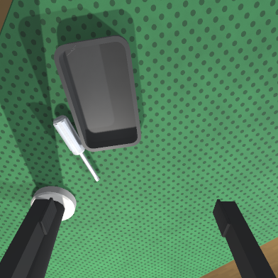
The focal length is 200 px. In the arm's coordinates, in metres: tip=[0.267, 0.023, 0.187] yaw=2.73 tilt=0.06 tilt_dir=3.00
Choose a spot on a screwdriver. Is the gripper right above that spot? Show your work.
Screwdriver: at (72, 140)
Where the gripper would land: (126, 85)
Offset right in the picture ≈ -0.089 m
Offset up in the picture ≈ -0.081 m
Picture right, in the arm's axes = (cos(yaw), sin(yaw)) = (cos(2.73), sin(2.73)) = (-0.916, 0.400)
Picture up, in the arm's axes = (-sin(yaw), cos(yaw)) = (-0.400, -0.916)
Move = offset right × picture right + offset up × picture up = -0.089 × (-0.916, 0.400) + (-0.081) × (-0.400, -0.916) = (0.114, 0.039) m
New position = tip + move = (0.267, 0.023) + (0.114, 0.039) = (0.381, 0.062) m
Distance to move = √(0.114² + 0.039²) = 0.120 m
Lined up (within 0.02 m)? 0.120 ≥ 0.02, so no
